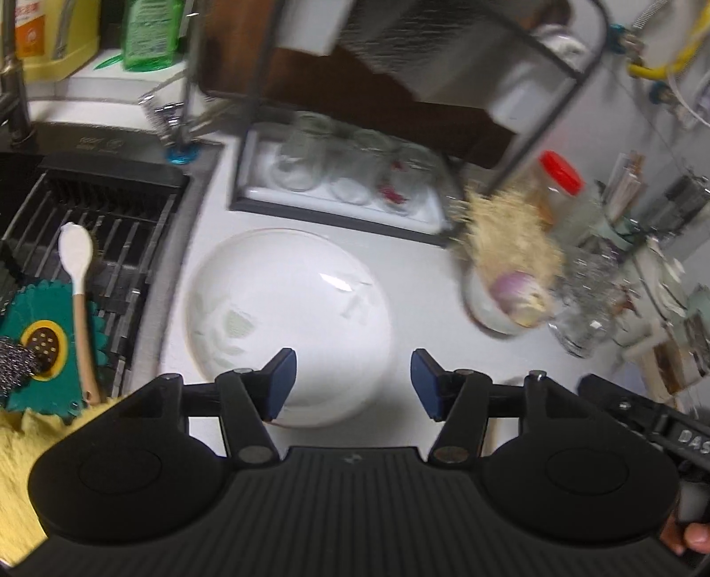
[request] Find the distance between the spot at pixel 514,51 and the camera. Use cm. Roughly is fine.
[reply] 23 centimetres
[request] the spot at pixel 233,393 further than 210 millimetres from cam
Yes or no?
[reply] no
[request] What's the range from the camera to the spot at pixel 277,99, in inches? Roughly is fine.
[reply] 13 inches
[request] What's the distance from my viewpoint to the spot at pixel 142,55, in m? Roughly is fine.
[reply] 0.34 metres
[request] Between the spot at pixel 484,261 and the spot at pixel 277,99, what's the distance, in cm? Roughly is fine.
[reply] 30 centimetres
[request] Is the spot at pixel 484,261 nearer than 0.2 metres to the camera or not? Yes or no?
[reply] no
